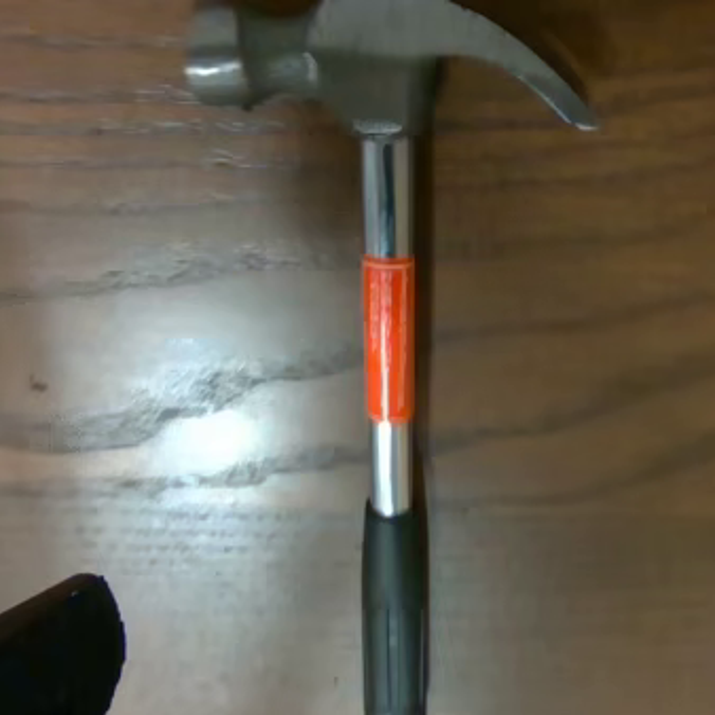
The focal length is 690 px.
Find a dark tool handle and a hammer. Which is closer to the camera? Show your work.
Dark tool handle: at (396, 548), depth ≈ 16.1 cm
Hammer: at (354, 53), depth ≈ 10.7 cm
Comparison: 10.7 < 16.1
Closer to the camera: hammer
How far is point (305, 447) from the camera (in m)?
0.157
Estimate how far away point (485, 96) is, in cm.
12.3
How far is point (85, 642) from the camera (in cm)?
8.7
